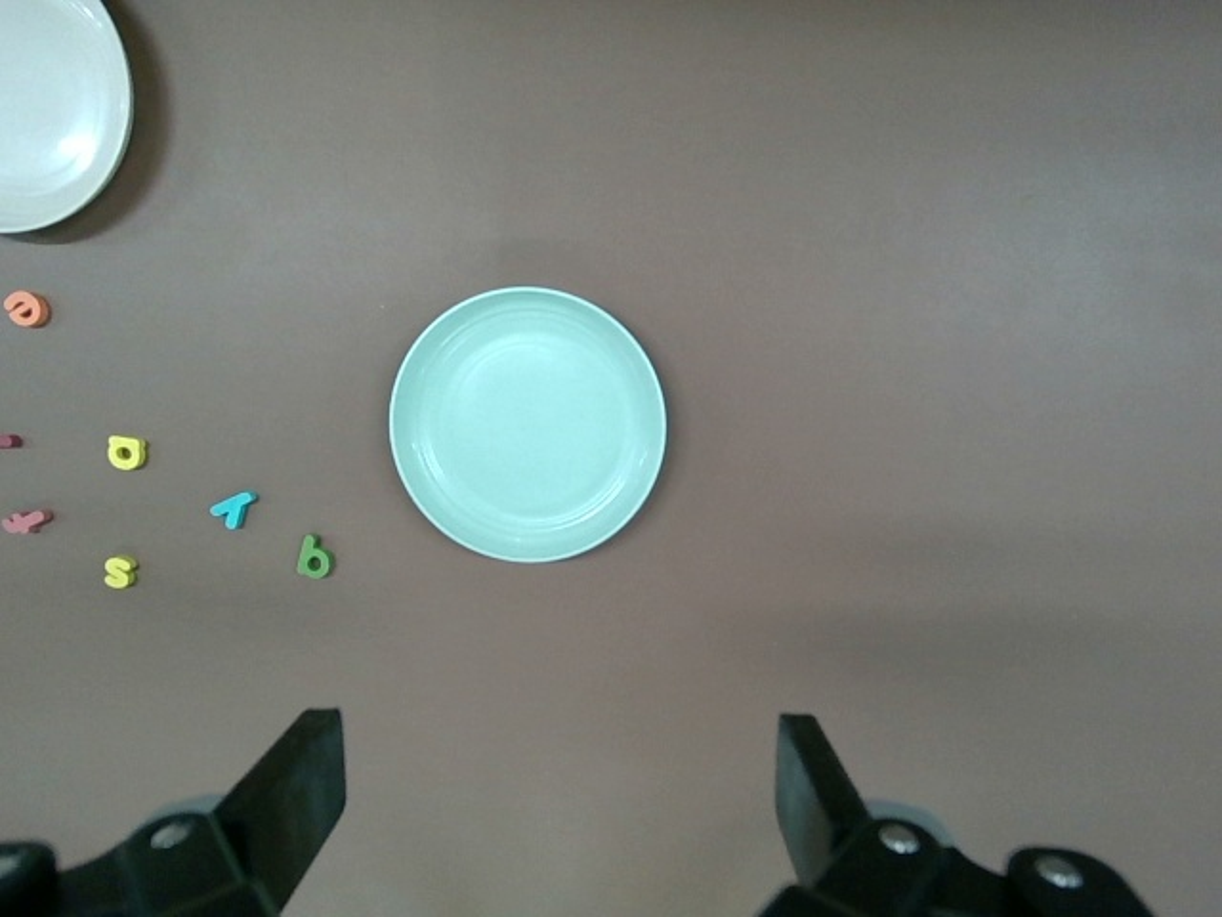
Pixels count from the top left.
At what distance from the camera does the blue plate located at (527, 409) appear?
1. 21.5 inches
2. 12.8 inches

1

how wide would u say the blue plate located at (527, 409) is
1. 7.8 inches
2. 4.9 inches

1

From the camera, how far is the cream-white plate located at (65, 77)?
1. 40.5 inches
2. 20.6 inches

2

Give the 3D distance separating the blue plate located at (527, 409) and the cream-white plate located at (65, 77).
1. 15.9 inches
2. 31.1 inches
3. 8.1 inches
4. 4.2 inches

1

